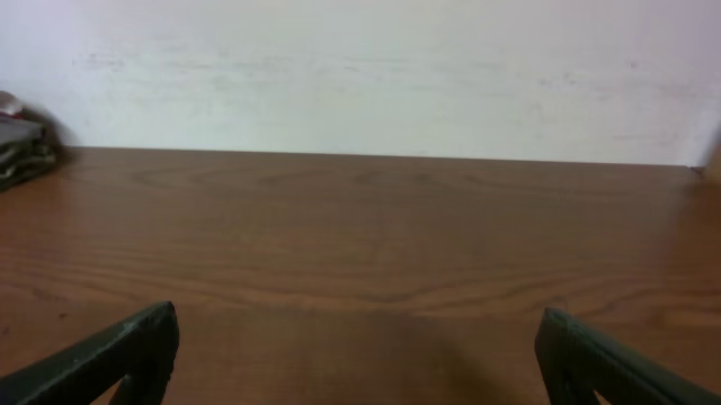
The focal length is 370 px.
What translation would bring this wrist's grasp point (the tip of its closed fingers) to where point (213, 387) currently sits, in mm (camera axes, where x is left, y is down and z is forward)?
(102, 98, 164)

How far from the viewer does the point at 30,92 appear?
0.59 m

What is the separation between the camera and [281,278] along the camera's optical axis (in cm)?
35.9

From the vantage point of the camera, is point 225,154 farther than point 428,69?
Yes

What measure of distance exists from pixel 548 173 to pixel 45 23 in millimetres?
797

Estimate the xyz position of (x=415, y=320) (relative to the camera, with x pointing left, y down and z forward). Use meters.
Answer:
(-0.050, 0.103, 0.316)

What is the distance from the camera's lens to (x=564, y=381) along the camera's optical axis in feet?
0.27

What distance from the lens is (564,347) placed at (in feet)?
0.27

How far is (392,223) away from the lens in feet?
1.46

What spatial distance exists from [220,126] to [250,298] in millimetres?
372

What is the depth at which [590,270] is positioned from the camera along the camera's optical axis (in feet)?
1.24

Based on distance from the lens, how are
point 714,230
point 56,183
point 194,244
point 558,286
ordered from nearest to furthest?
point 558,286
point 194,244
point 714,230
point 56,183

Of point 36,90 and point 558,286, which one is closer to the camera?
point 558,286

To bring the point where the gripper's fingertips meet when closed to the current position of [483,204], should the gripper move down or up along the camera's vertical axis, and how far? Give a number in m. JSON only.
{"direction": "up", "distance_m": 0.030}

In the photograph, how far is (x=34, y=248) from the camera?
0.39 m

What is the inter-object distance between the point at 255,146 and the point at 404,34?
0.30 meters

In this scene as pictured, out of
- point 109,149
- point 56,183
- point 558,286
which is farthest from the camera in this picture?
point 109,149

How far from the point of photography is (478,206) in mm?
484

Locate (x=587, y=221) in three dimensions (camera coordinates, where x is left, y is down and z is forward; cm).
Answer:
(-29.1, 2.6, 45.9)

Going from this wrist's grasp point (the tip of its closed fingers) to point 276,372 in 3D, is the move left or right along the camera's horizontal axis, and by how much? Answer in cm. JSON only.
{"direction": "left", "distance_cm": 6.0}

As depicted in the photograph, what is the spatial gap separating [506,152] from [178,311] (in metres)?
0.53

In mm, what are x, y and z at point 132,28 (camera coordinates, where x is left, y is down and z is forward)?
(334, -256, 537)

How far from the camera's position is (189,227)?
43.1 centimetres

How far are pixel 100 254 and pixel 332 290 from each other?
0.832 ft

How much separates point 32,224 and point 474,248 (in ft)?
1.70

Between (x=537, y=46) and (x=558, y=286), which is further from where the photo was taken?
(x=537, y=46)

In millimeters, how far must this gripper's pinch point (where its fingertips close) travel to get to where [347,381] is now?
196
